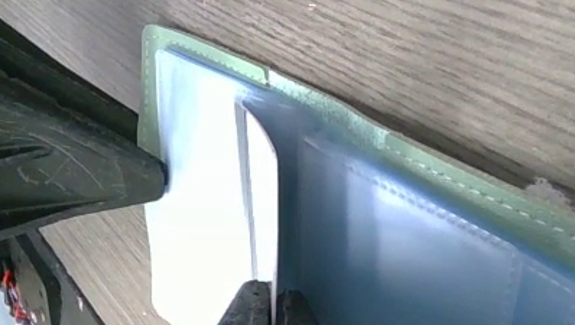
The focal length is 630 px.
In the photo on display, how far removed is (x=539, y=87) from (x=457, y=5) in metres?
0.020

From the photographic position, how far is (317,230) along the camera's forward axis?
142mm

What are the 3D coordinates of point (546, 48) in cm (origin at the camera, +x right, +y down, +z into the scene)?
(3.9, -1.7, 9.6)

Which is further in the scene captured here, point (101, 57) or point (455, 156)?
point (101, 57)

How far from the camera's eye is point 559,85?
96 millimetres

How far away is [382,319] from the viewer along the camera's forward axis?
13.1 centimetres

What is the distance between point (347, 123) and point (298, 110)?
0.049 ft

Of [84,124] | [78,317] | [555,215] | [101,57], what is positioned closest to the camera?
[555,215]

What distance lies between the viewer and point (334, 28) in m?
0.133

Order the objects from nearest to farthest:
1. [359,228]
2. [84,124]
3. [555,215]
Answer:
[555,215], [359,228], [84,124]

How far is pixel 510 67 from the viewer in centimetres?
10.2

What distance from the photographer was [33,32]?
294 mm

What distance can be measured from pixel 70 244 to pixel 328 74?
249mm

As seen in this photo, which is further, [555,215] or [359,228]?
[359,228]

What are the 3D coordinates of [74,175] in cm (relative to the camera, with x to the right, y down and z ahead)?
(-6.3, 0.4, 18.4)

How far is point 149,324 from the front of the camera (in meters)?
0.269

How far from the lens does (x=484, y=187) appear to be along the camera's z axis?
0.353 feet

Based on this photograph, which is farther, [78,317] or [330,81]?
[78,317]

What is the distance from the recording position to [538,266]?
99 mm

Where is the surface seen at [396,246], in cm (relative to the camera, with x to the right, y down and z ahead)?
(2.2, 1.7, 12.4)

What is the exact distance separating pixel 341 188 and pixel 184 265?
85 millimetres

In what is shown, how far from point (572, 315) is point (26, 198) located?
0.499 ft

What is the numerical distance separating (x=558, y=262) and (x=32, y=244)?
0.368 metres
